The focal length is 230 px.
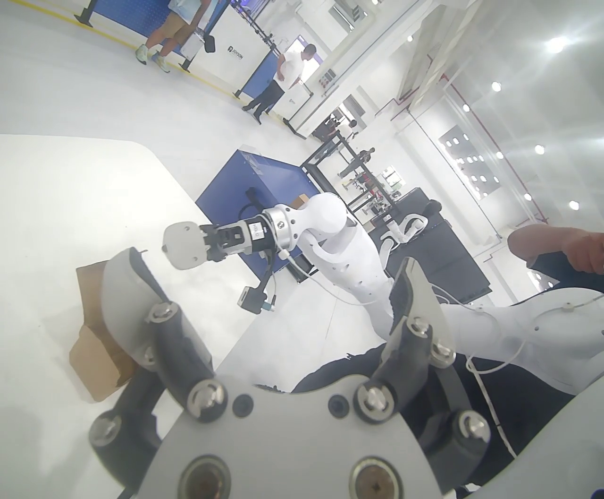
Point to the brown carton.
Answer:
[96, 360]

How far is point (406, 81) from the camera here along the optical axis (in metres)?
5.921

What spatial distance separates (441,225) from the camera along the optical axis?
148.08 inches

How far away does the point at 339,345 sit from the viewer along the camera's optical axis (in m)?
2.044

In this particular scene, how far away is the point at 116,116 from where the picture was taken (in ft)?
5.403

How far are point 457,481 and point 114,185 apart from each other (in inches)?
26.02

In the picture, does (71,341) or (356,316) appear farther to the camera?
(356,316)

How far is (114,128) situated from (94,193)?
1.621 metres

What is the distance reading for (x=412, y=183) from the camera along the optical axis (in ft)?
19.499

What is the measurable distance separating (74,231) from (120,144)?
0.319 metres

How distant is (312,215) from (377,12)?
250.71 inches

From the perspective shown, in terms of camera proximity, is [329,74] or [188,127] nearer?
[188,127]

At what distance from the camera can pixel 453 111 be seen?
5568mm

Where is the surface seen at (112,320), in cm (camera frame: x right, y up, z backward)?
(-6.5, -2.5, -7.8)

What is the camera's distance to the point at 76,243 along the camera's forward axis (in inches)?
14.57

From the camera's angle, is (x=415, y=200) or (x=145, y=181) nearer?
(x=145, y=181)

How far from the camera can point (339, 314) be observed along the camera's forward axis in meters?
2.409

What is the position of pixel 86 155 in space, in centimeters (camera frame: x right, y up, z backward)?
(-46.7, 21.0, -47.9)
